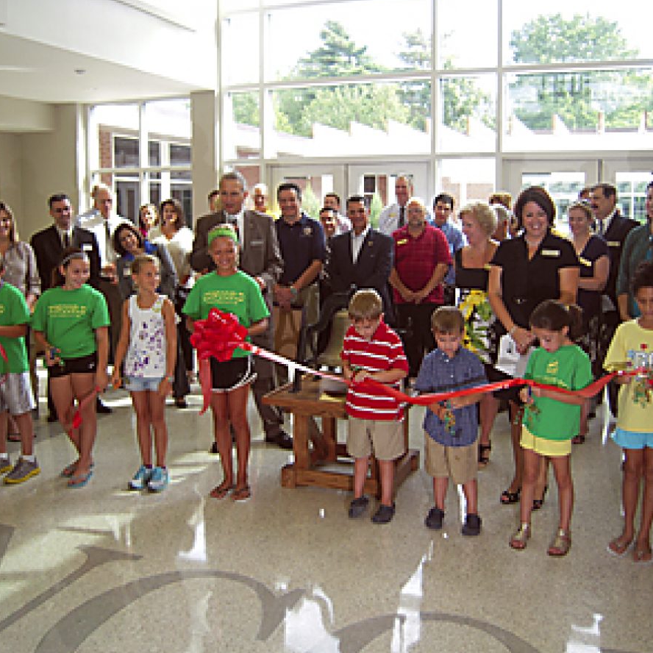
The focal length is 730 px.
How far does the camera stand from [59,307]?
415 cm

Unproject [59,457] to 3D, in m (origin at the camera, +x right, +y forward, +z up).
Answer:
(-1.73, 4.70, -0.85)

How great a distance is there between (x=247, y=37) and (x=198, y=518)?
841cm

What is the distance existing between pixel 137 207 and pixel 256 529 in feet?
30.4

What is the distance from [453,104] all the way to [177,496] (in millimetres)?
6975

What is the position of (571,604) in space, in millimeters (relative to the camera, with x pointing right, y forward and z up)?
(952, 2818, -1081)

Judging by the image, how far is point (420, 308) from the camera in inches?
230

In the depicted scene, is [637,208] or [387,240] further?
[637,208]

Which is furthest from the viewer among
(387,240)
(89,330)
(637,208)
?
(637,208)

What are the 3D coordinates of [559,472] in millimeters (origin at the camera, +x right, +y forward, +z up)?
(1038, 3237, -651)

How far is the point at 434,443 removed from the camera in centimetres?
349

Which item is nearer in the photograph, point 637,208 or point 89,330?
point 89,330

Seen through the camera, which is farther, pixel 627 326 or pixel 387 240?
pixel 387 240

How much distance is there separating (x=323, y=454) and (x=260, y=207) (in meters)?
3.29

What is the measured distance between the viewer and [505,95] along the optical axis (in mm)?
9031

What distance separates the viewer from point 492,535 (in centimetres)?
345

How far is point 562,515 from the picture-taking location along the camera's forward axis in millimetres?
3298

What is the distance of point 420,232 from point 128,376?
269cm

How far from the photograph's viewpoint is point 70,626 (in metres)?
2.68

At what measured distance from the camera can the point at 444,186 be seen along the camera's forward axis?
9409 mm

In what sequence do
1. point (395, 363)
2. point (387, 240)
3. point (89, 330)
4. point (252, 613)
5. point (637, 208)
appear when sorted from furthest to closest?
point (637, 208) → point (387, 240) → point (89, 330) → point (395, 363) → point (252, 613)

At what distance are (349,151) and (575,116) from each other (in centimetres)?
291

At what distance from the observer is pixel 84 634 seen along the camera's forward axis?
2.62 metres
